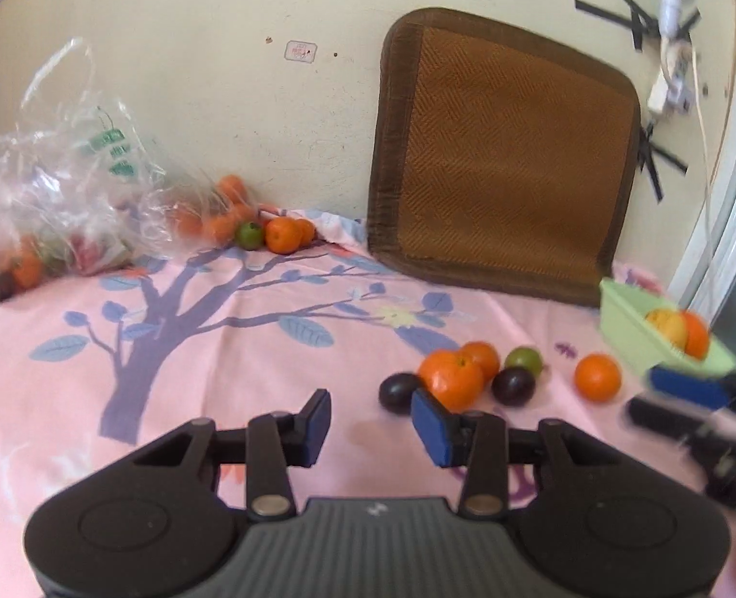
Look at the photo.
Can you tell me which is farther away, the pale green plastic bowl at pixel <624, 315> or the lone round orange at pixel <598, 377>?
pale green plastic bowl
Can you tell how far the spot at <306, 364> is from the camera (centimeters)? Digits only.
21.3
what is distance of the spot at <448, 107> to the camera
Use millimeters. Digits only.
364
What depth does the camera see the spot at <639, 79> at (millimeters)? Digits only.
343
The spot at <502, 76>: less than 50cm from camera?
Yes.
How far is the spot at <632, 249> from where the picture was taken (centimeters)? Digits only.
49.8
